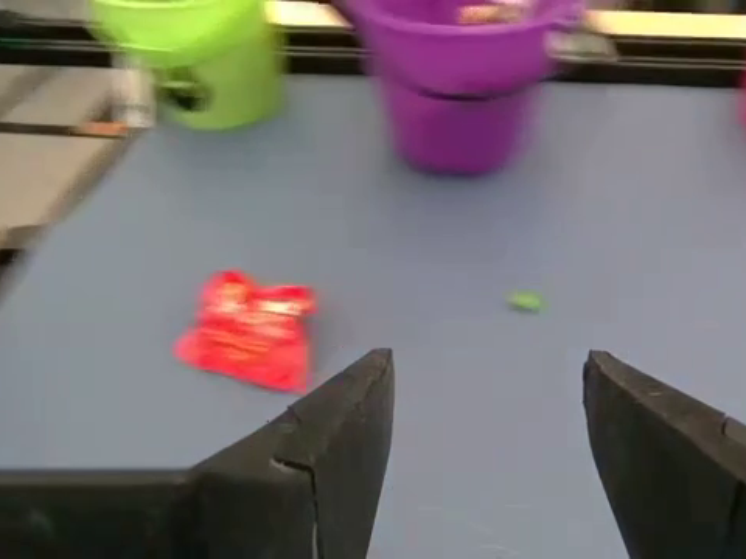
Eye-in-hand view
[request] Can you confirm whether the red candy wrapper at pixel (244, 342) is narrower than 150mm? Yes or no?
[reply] yes
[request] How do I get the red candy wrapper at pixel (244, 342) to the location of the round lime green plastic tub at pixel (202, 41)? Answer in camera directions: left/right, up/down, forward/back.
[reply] 72mm left / 222mm up / 96mm forward
